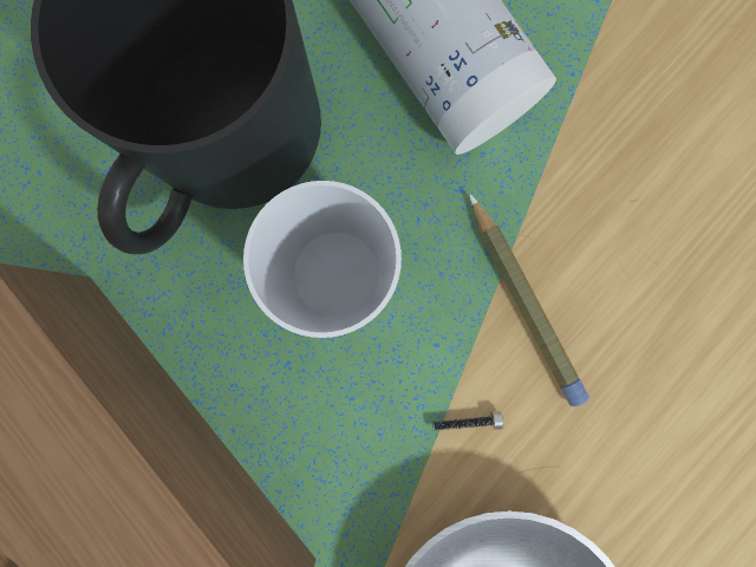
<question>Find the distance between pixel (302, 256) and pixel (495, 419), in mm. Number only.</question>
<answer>128</answer>
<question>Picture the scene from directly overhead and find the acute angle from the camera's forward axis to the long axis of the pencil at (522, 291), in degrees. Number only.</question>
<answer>27</answer>
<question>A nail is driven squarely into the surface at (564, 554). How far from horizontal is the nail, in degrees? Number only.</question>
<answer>43</answer>
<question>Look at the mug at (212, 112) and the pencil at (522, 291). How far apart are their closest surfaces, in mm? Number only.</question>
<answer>84</answer>
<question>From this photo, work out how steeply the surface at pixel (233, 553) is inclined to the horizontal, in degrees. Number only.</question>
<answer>90</answer>
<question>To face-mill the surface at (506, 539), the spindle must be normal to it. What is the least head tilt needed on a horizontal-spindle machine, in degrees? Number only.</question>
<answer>54</answer>
